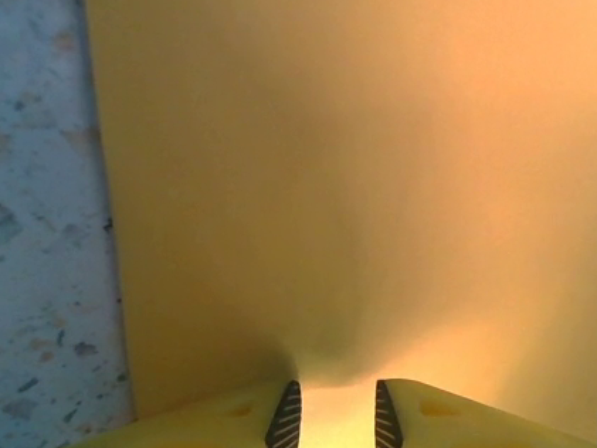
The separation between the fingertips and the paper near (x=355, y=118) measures 49 mm.
